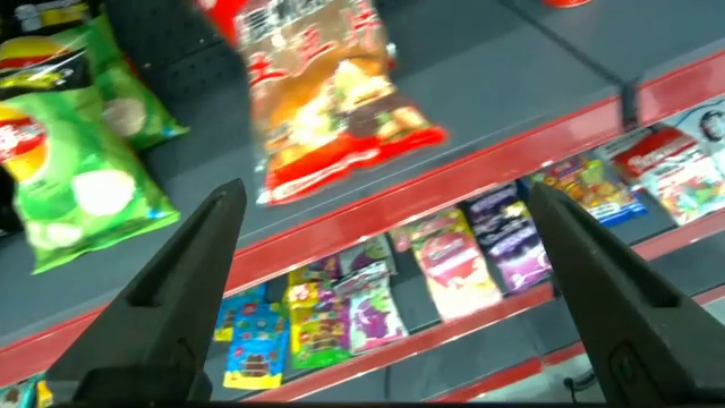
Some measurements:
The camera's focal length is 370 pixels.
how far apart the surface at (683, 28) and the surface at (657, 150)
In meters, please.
Around 0.429m
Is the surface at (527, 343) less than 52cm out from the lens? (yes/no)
No
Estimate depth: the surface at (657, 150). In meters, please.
Around 0.691m
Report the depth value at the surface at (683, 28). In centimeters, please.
Around 34.7cm
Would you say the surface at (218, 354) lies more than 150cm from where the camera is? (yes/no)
No
